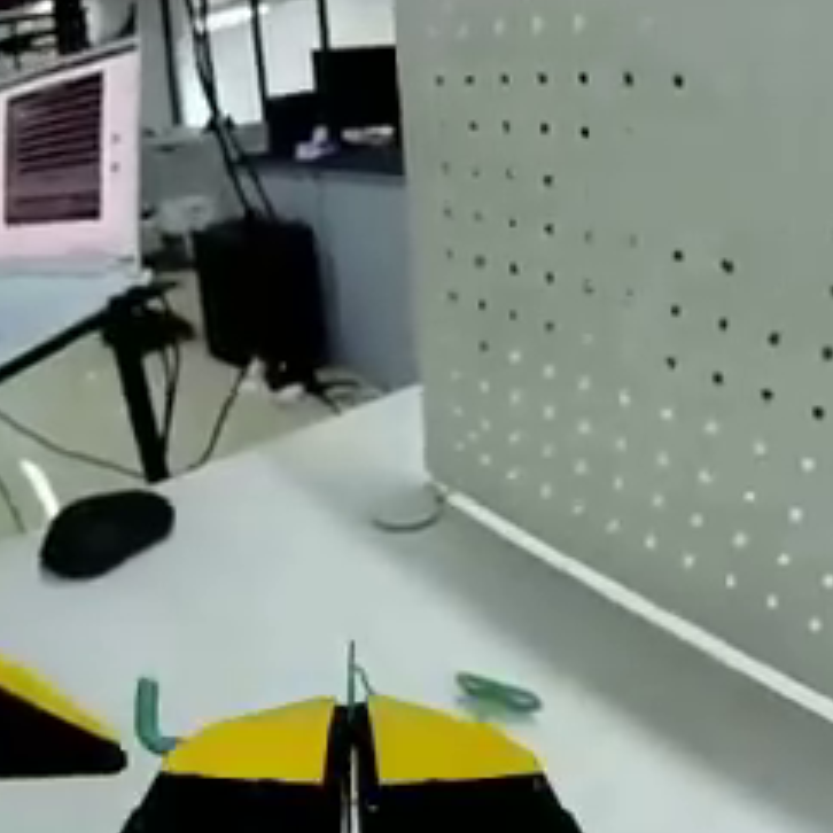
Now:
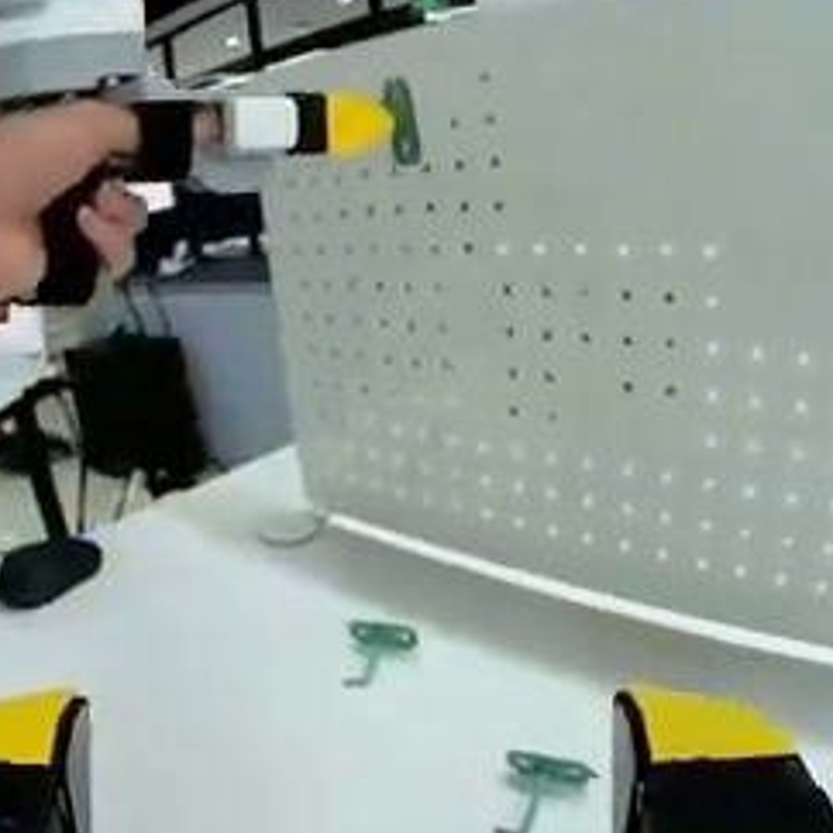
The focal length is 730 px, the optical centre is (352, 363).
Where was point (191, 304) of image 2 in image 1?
[326, 193]
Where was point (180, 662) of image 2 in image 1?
[243, 683]
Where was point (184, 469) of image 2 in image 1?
[309, 367]
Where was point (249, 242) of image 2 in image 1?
[391, 132]
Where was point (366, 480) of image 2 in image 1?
[486, 458]
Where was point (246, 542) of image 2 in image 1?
[355, 524]
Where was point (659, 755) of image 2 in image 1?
on the gripper
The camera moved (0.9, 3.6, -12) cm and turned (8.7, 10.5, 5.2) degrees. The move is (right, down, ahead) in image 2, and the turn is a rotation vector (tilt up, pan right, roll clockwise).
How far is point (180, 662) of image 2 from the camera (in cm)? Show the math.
Same point in image 1: (243, 683)
Lens distortion: too large to triangulate
Depth ≈ 43.4 cm
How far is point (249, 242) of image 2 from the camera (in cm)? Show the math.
Same point in image 1: (391, 132)
Lens distortion: too large to triangulate
Depth ≈ 305.6 cm
